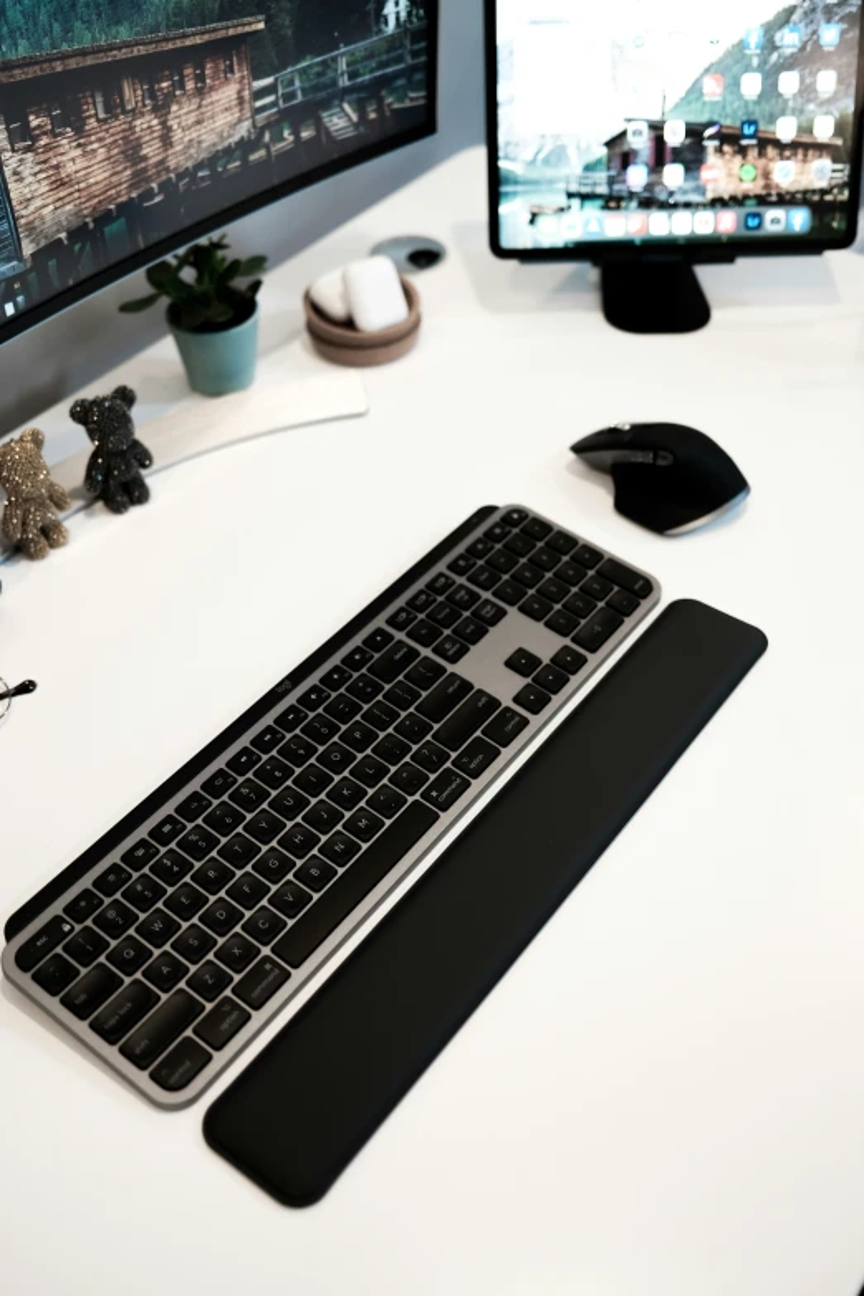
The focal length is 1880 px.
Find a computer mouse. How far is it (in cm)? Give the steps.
Pixel: (666, 475)
Endpoints: (576, 442), (742, 500)
Apparent size = √((742 - 576)² + (500 - 442)²) = 176 px
Actual size ≈ 11.7 cm
Distance from the camera = focal length · actual size / apparent size = 1880 · 11.7 / 176 = 125.0 cm
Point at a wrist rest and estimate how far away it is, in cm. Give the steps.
Pixel: (462, 919)
Endpoints: (244, 1172), (730, 621)
Apparent size = √((730 - 244)² + (1172 - 621)²) = 735 px
Actual size ≈ 40.9 cm
Distance from the camera = focal length · actual size / apparent size = 1880 · 40.9 / 735 = 104.6 cm
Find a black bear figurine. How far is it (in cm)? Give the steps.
Pixel: (113, 451)
Endpoints: (103, 396), (124, 512)
Apparent size = √((124 - 103)² + (512 - 396)²) = 118 px
Actual size ≈ 7.9 cm
Distance from the camera = focal length · actual size / apparent size = 1880 · 7.9 / 118 = 125.9 cm
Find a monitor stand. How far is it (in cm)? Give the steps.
Pixel: (652, 297)
Endpoints: (601, 288), (710, 308)
Apparent size = √((710 - 601)² + (308 - 288)²) = 111 px
Actual size ≈ 8.4 cm
Distance from the camera = focal length · actual size / apparent size = 1880 · 8.4 / 111 = 142.3 cm
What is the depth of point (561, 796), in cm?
109.9
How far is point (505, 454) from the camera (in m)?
1.314
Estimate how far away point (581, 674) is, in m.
1.156
